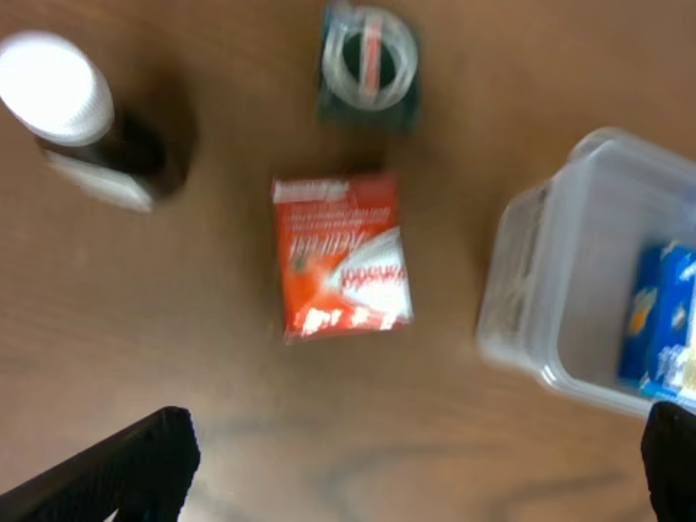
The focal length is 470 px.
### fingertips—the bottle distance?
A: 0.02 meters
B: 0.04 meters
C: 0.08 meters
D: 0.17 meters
D

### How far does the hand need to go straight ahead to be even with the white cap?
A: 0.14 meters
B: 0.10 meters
B

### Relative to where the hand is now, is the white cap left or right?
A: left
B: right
A

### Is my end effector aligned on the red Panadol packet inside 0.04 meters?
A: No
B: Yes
A

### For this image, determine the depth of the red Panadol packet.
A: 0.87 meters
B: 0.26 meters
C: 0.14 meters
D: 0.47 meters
B

